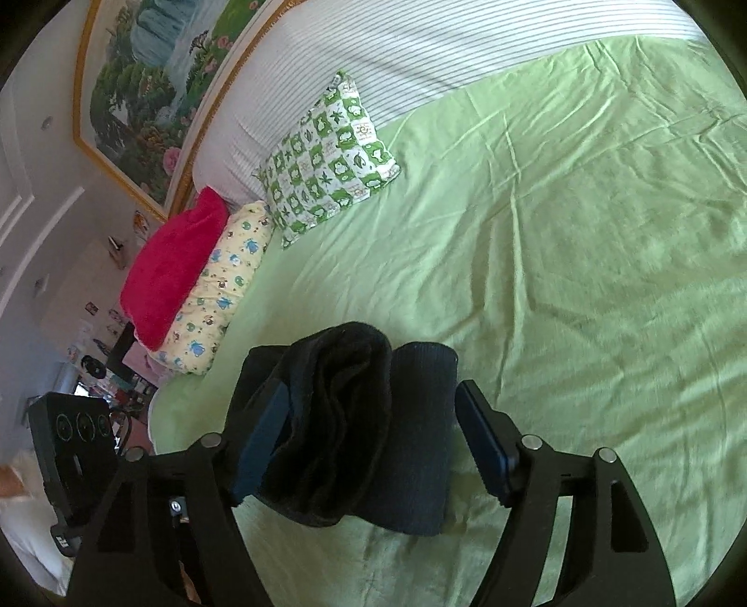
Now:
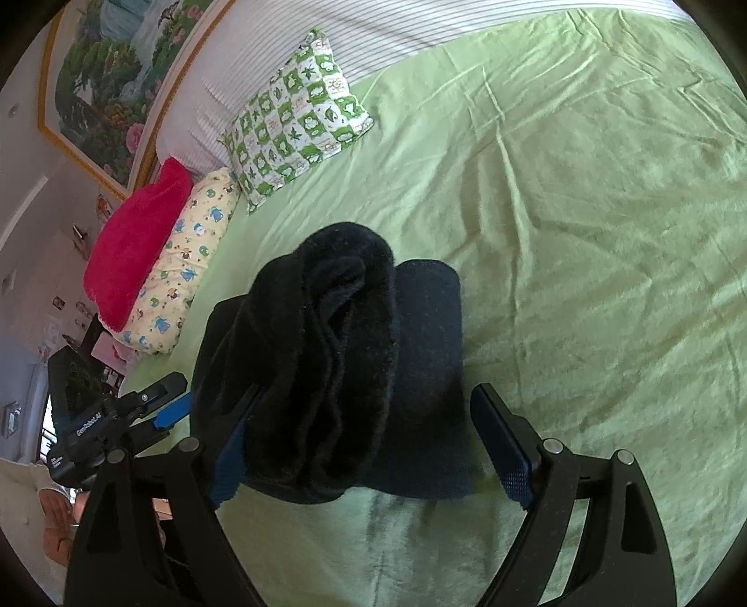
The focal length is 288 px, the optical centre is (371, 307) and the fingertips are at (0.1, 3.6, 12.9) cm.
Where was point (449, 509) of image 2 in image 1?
[425, 543]
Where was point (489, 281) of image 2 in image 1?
[484, 359]
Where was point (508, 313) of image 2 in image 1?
[493, 390]
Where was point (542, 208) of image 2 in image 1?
[539, 289]
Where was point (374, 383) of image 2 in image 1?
[367, 445]
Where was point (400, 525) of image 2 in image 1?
[390, 550]
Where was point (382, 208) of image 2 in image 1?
[403, 268]
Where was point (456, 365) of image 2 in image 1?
[441, 433]
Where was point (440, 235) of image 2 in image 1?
[449, 304]
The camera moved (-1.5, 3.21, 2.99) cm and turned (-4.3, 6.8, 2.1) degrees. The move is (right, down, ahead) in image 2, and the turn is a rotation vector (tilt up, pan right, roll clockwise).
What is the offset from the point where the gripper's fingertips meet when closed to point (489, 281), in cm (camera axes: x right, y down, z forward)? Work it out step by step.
In image 1: (484, 359)
Lens distortion: too large to triangulate
Estimated depth: about 15.4 cm
Right of the camera: about 6.7 cm
Down from the camera: about -1.5 cm
From the fingertips = (right, down, depth) - fingertips = (6.7, -1.5, 15.4) - (0.1, 3.6, 12.9) = (6.6, -5.1, 2.5) cm
Is that point where the fingertips would close? no
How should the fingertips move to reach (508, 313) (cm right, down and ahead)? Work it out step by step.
In image 1: (493, 390)
Lens distortion: small
With the camera's turn undone = (493, 390) rotated by (4.3, -6.8, -2.1) degrees = (455, 360)
Disparity in x = 455 - 508 = -53 px
Pixels from centre = 455 - 371 = 84 px
Depth = (focal length * move right - pixels from centre * move ahead) / disparity = (288 * (-1.5) - 84 * 2.99) / (-53) = (-432 - 251.16) / (-53) = -683.16 / (-53) = 12.9 cm
Right of the camera: about 6.6 cm
Down from the camera: about 0.3 cm
From the fingertips = (right, down, depth) - fingertips = (6.6, 0.3, 12.9) - (0.1, 3.6, 12.9) = (6.5, -3.3, 0.0) cm
Is that point where the fingertips would close? no
